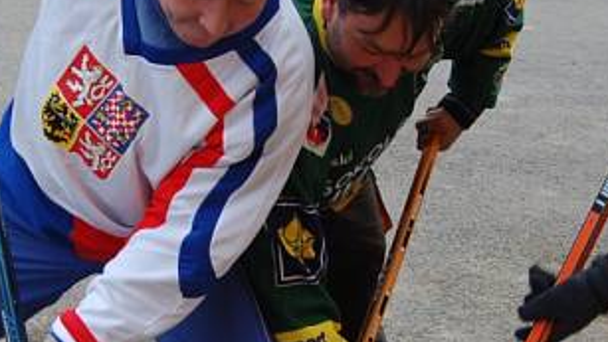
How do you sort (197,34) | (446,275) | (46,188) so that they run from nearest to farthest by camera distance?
(197,34), (46,188), (446,275)

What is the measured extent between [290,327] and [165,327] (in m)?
0.32

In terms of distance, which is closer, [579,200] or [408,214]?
[408,214]

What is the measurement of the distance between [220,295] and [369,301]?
83cm

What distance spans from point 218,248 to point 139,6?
1.54ft

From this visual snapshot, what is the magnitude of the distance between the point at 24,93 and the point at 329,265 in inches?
40.1

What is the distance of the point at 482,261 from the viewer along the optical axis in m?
4.53

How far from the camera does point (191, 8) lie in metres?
2.13

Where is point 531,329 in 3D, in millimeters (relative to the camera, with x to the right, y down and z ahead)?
(475, 331, 2564)

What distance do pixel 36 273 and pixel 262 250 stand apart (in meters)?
0.51

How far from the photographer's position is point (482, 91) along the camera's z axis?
3280 mm

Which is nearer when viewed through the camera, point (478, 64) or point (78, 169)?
point (78, 169)

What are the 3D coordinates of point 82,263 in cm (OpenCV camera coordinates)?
(-48, 20, 269)

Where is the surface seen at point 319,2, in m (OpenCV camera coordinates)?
(0.03, -0.34, 2.47)

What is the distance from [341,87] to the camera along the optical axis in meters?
2.54

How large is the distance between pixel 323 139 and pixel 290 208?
162 millimetres

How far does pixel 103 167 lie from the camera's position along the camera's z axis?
2.45 metres

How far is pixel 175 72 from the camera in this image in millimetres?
2255

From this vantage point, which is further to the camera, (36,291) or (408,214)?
(408,214)

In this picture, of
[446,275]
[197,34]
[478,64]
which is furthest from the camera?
[446,275]

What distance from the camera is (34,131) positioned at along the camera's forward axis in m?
2.58

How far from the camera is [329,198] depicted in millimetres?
2829

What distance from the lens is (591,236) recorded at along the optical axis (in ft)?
8.93
